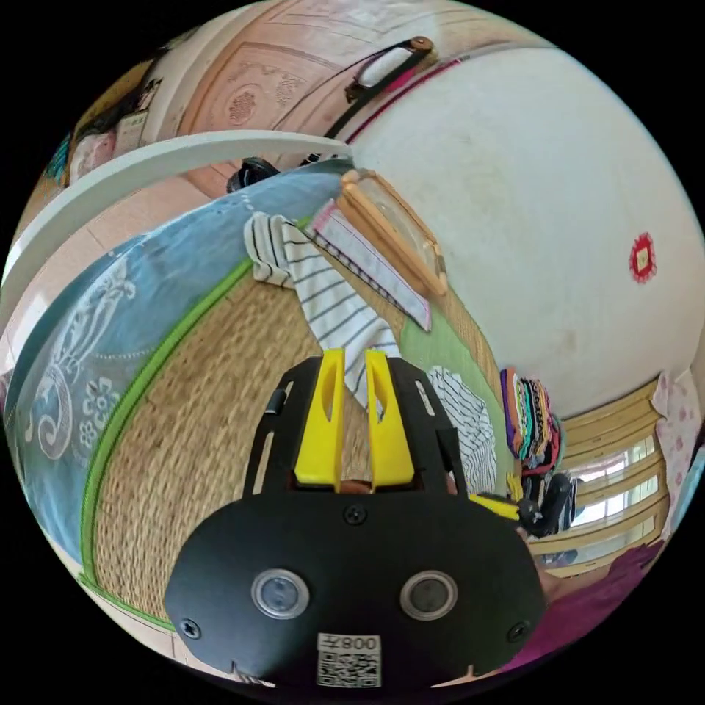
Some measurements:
> depth of point (327, 174)
Around 20.9 inches.
> For this photo, is point (189, 370) or point (285, 330) closer to the camera?
Point (189, 370) is in front.
> Estimate how far from the lens point (197, 465) is.
5.9 inches or so.
> How distant is point (317, 205) from point (487, 404)?
roughly 39.1 inches
> Please report the distance between the lens and point (487, 404).
The depth is 32.2 inches.
> In this picture, how far from the camera is point (317, 205)?
Close to 16.9 inches.
> please estimate depth for point (468, 233)
That's 28.8 inches.
